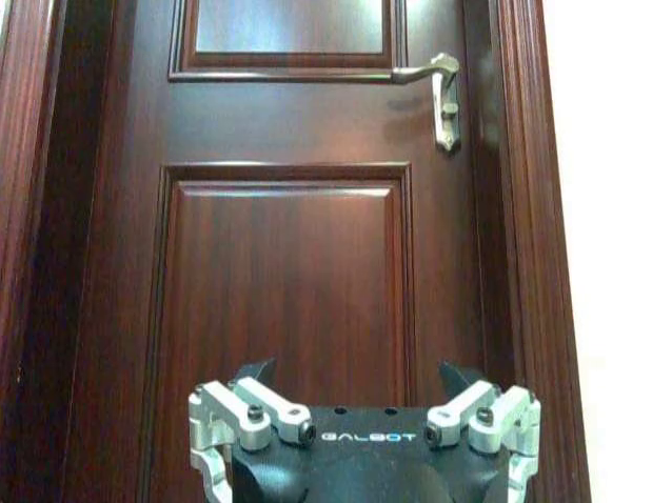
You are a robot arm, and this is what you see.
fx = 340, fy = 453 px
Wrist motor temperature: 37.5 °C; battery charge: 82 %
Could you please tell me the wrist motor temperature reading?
The wrist motor temperature reading is 37.5 °C.

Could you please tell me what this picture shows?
The picture shows a robot gripper in front of a closed, dark reddish-brown panelled door with a metal handle.

What's the camera's distance to the door located at (x=283, y=261)?
56.5 cm

I'd like to know the distance between the door located at (x=283, y=261) and the surface at (x=645, y=69).
56.7 cm

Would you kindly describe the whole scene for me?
A dark reddish-brown door with raised panels and a matching frame fills most of the view, with a shiny metal lever handle on its right side. A pale wall is visible to the right of the frame. At the bottom, a black gripper with silver-coloured linkages and the word GALBOT on it points towards the door.

distance camera the surface at (x=379, y=165)
58.8 cm

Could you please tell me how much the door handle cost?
I'm sorry, but I can't tell the handle's price from the photo.

